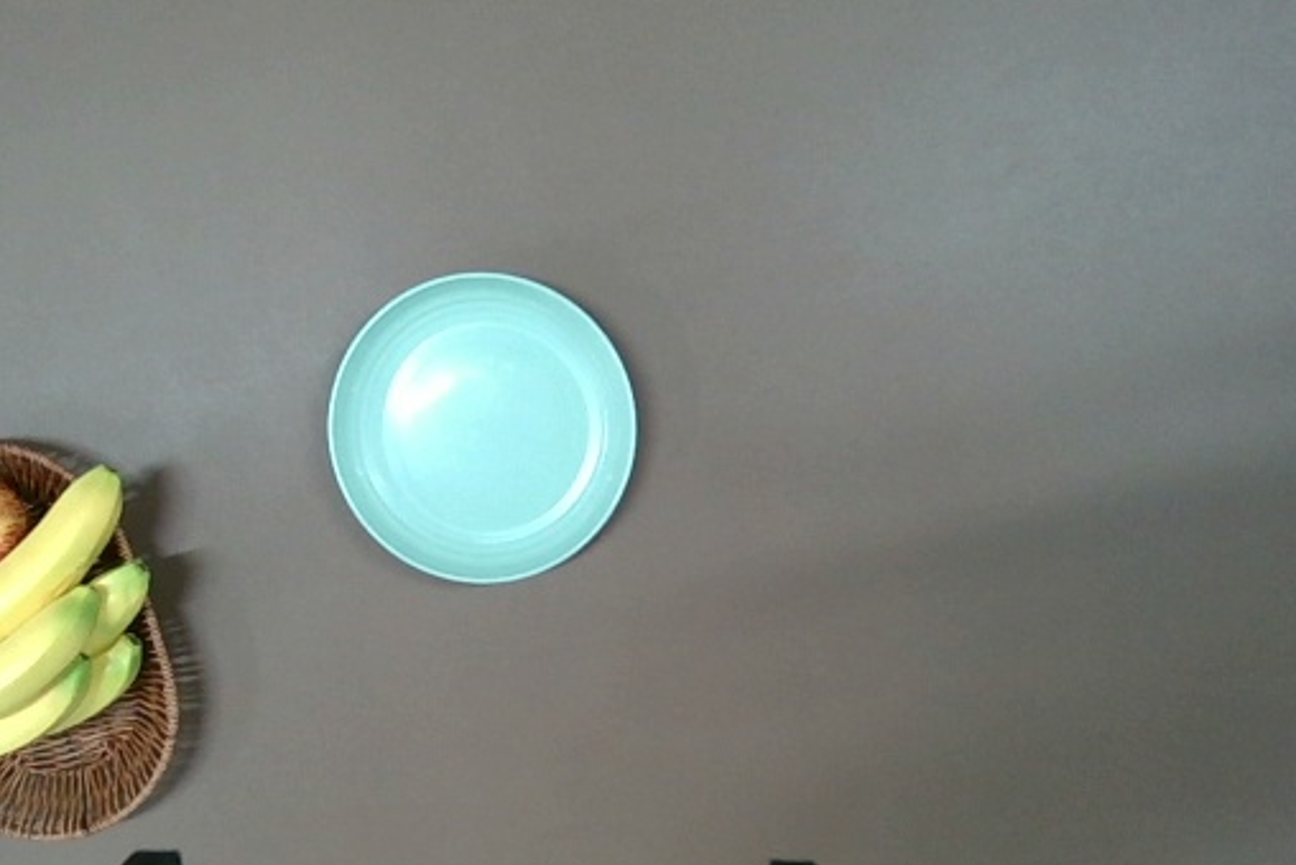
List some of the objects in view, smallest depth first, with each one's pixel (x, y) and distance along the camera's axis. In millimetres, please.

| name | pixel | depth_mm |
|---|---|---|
| yellow banana | [123, 590] | 626 |
| yellow banana | [116, 669] | 644 |
| turquoise plate | [483, 427] | 657 |

